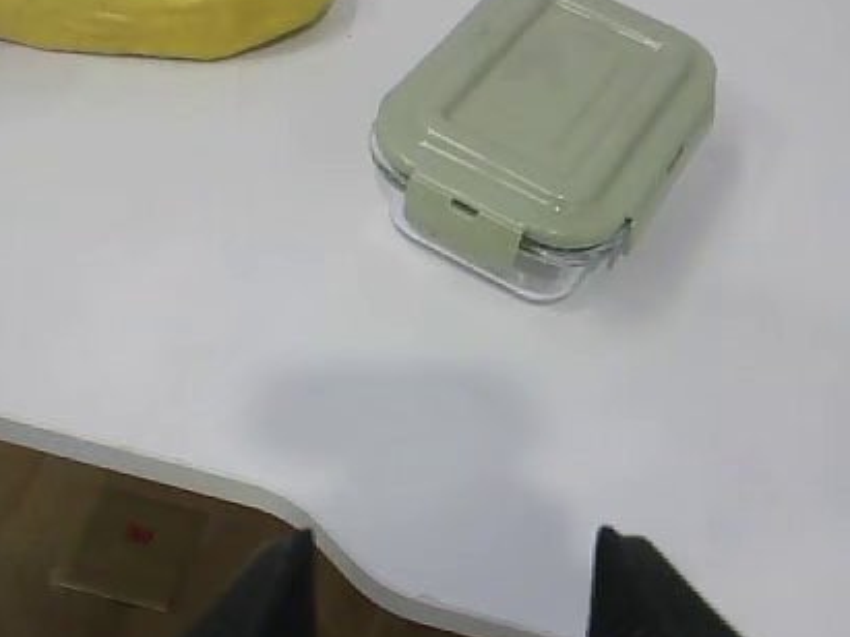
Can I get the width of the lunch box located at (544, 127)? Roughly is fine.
11 cm
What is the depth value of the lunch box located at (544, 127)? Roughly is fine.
38 cm
